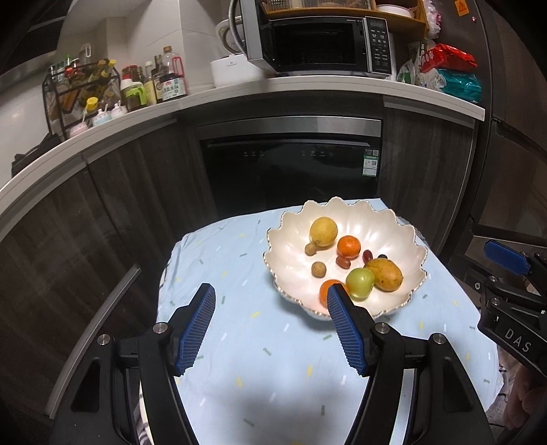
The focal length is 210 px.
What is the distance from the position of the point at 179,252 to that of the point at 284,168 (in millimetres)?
398

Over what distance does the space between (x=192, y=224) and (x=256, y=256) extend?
0.44 m

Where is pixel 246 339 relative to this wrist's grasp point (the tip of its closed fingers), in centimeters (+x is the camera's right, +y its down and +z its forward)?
(-3.6, 12.1, 15.1)

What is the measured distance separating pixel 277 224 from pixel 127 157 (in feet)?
1.42

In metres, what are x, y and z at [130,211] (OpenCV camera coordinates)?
(-0.376, -0.058, 0.471)

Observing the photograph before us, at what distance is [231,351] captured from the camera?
0.27 metres

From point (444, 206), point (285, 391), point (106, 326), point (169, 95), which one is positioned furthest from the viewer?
point (169, 95)

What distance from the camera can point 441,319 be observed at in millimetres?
240

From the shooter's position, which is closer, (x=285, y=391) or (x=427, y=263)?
(x=285, y=391)

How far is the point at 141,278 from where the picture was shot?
52.4 cm

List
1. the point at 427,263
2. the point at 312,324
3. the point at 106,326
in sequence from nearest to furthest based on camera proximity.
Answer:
the point at 312,324
the point at 427,263
the point at 106,326

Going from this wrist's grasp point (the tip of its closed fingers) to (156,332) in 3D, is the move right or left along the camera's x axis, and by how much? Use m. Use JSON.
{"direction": "left", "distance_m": 0.046}

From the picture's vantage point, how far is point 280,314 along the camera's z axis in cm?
31.2

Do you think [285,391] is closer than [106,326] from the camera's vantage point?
Yes

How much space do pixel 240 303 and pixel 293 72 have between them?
2.495ft

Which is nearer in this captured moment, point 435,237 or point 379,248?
point 379,248

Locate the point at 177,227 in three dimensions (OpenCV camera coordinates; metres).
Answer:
(-0.320, -0.020, 0.670)

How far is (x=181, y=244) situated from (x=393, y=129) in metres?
0.62

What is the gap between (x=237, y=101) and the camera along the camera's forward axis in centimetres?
52.3

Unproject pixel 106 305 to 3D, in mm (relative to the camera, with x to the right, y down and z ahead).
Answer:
(-429, 187, 399)

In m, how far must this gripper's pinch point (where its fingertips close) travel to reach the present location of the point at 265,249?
0.30

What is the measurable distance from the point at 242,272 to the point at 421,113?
1.974 feet

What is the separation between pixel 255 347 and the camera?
0.27m

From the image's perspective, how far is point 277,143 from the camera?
58.2 centimetres

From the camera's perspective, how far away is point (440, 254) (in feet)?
2.04

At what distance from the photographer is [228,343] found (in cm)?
27.6

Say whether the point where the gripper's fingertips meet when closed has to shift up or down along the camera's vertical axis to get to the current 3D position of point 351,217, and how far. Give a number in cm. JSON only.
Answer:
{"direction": "up", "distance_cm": 6.8}
